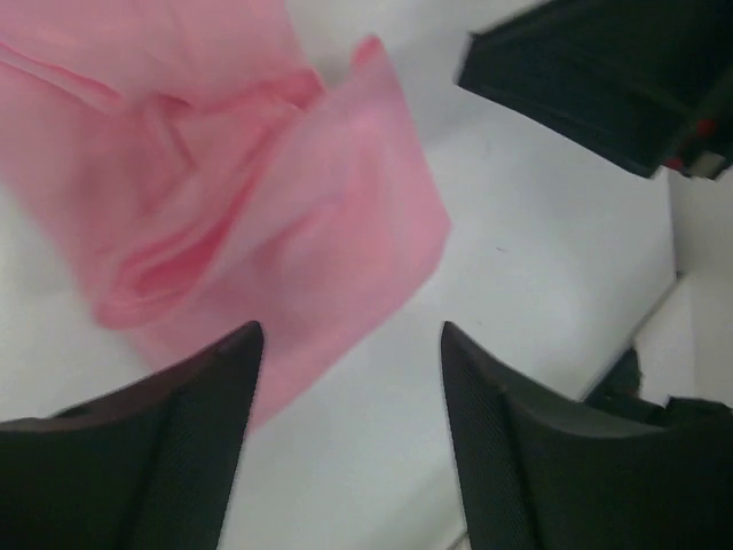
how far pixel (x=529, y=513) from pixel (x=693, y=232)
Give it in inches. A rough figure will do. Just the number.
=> 30
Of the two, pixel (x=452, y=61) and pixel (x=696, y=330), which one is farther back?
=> pixel (x=696, y=330)
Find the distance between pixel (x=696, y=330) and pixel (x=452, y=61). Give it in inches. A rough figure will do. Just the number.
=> 26
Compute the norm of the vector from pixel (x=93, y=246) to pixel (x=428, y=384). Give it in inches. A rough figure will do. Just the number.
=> 11
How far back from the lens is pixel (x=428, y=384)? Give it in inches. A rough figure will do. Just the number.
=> 15
